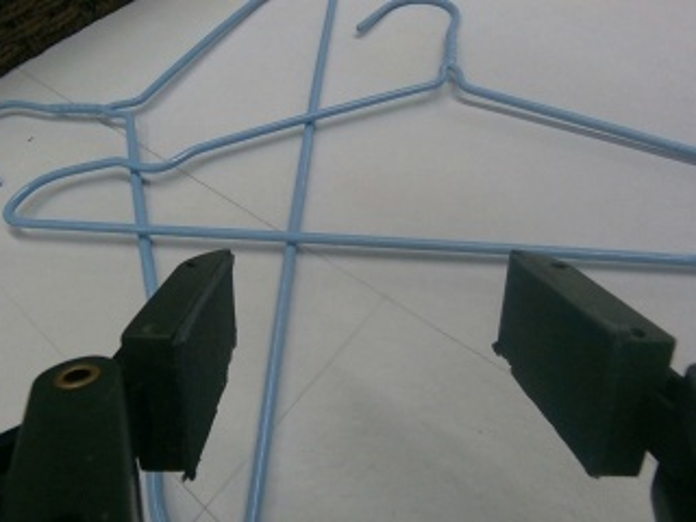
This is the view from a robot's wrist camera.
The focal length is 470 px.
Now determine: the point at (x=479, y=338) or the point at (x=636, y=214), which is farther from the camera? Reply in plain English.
Between the point at (x=479, y=338) and the point at (x=636, y=214), the one lying at greater depth is the point at (x=636, y=214).
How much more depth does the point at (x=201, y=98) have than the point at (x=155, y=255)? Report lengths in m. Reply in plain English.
The range offset of the point at (x=201, y=98) beyond the point at (x=155, y=255) is 0.061 metres.
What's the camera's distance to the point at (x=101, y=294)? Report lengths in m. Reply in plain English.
By my estimate, the point at (x=101, y=294) is 0.186 metres from the camera.
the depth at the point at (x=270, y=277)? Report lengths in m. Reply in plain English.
The point at (x=270, y=277) appears at a camera distance of 0.186 metres.
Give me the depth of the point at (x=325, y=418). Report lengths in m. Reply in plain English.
In this image, the depth of the point at (x=325, y=418) is roughly 0.153 metres.
